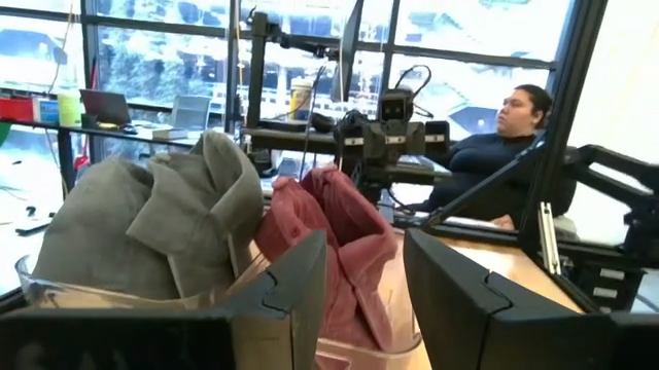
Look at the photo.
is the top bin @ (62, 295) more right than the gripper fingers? No
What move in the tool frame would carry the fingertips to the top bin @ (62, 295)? Left 8.6 inches; down 4.3 inches; forward 4.5 inches
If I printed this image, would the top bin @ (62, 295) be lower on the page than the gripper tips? Yes
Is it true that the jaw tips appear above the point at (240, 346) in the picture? Yes
